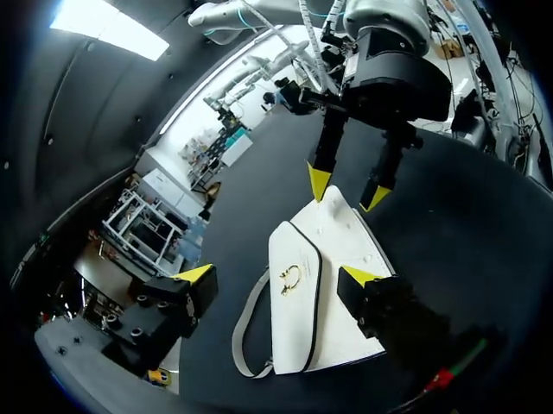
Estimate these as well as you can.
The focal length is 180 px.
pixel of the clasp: 291,278
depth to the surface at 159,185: 419.7 cm
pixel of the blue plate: can't see any blue plate
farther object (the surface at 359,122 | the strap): the surface at 359,122
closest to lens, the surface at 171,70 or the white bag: the white bag
